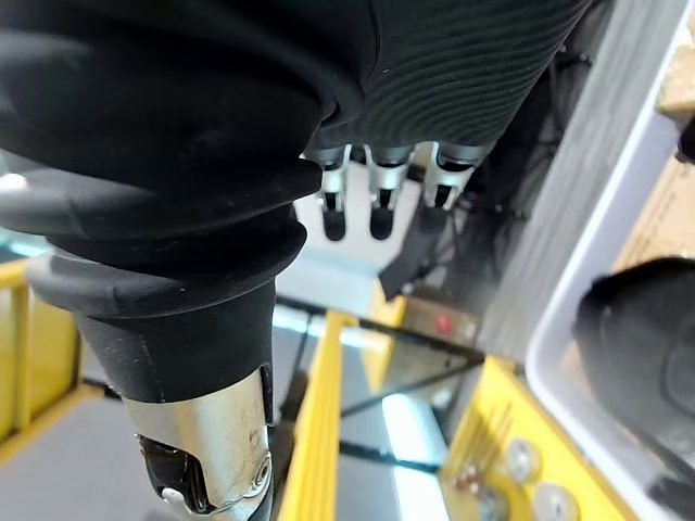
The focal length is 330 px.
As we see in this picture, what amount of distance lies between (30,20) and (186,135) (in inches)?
0.68

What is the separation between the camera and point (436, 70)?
6.2 centimetres

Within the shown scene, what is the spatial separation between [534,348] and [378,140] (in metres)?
0.369

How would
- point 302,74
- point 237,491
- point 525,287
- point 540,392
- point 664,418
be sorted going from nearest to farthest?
point 302,74, point 237,491, point 664,418, point 540,392, point 525,287

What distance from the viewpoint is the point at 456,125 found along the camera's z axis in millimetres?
82

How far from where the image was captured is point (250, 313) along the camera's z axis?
0.061 meters

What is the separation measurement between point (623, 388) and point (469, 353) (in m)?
0.807

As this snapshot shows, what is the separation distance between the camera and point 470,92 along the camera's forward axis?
7.0 centimetres

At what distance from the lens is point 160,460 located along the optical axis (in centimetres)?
6.3

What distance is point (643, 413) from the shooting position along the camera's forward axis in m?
0.189

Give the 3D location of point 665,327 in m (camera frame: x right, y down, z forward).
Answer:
(0.192, 0.029, 0.193)

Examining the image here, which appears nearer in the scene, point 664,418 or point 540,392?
point 664,418

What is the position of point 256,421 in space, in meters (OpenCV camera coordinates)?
(-0.018, 0.030, 0.070)

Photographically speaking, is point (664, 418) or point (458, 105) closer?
point (458, 105)

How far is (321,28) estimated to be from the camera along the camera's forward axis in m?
0.045

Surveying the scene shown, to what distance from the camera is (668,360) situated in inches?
7.20

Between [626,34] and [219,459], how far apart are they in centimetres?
158.0

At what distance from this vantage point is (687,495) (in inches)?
5.90

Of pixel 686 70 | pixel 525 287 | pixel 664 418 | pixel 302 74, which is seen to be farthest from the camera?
pixel 525 287

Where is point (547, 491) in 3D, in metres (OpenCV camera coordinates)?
(0.379, 0.391, 0.603)

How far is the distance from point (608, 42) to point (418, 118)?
157.2 centimetres
